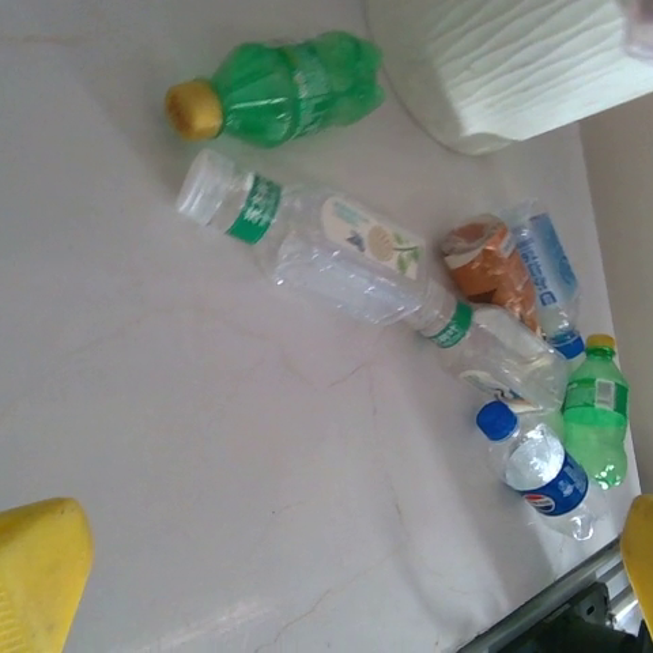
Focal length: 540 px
Prompt: Thinking about the green plastic bottle seen at column 271, row 95, would the blue-capped bottle seen at column 531, row 461 need to go farther away from the camera or closer to the camera to end up in the same spot?
A) closer B) farther
Response: A

Prompt: To get the blue-capped bottle seen at column 531, row 461 over to the green plastic bottle seen at column 271, row 95, would it have to go right or left in the image?
A) left B) right
Response: A

Prompt: Ignoring horizontal offset, is the green plastic bottle seen at column 271, row 95 down or up from the blue-capped bottle seen at column 531, row 461 in the frame?
A) down B) up
Response: B

